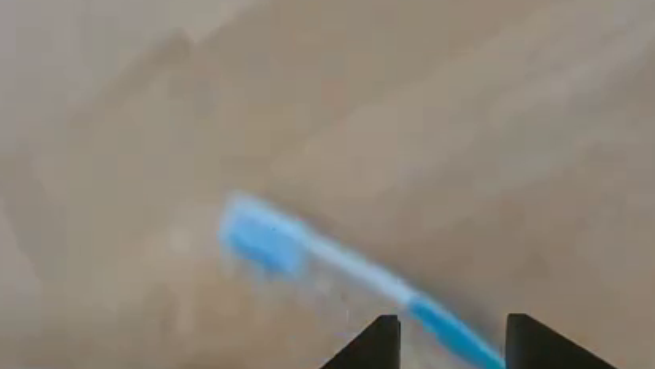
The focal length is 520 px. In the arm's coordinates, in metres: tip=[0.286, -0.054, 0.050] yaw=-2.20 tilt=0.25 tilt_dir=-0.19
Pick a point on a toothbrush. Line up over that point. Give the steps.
Toothbrush: at (267, 237)
Where the gripper would land: (452, 276)
Gap right in the picture ≈ -0.064 m
Gap up in the picture ≈ 0.012 m
Picture right, in the arm's axes = (cos(yaw), sin(yaw)) = (cos(-2.20), sin(-2.20)) = (-0.589, -0.808)
Picture up, in the arm's axes = (-sin(yaw), cos(yaw)) = (0.808, -0.589)
Move = gap right × picture right + gap up × picture up = -0.064 × (-0.589, -0.808) + 0.012 × (0.808, -0.589) = (0.047, 0.045) m
Goal = tip + move = (0.286, -0.054) + (0.047, 0.045) = (0.333, -0.009) m
Length of the move = √(0.047² + 0.045²) = 0.065 m
Lined up before the move (within 0.02 m)? 0.065 ≥ 0.02, so no
